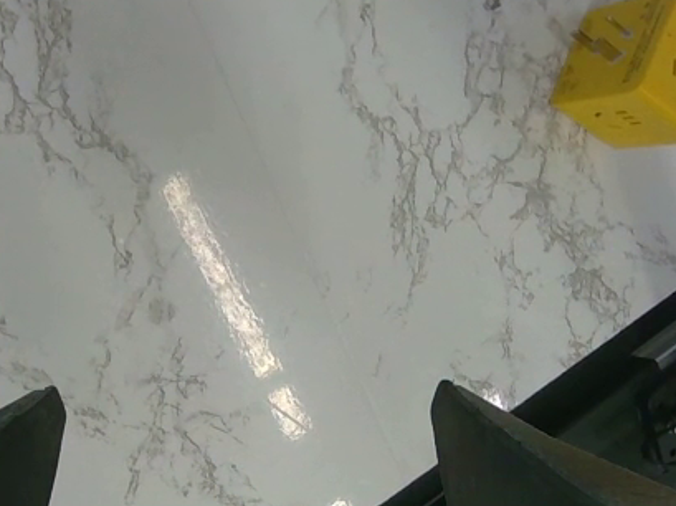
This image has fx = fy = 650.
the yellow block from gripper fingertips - 29.7 centimeters
